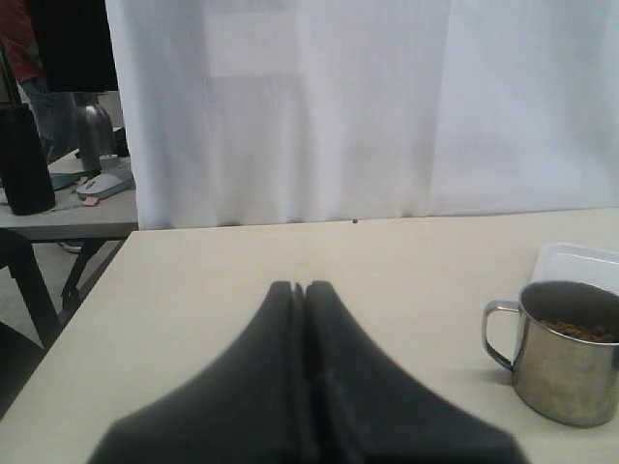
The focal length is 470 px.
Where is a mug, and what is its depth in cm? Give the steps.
Pixel: (566, 376)
Edge pixels: (550, 281), (550, 418)
Span in the image = 418 − 281 = 137 px
Physical span ≈ 10.0 cm
Depth = focal length × physical span ÷ span in the image = 470 × 10.0 ÷ 137 = 34.3 cm
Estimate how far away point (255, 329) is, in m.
0.089
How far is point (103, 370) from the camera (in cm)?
41.9
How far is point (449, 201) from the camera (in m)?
0.678
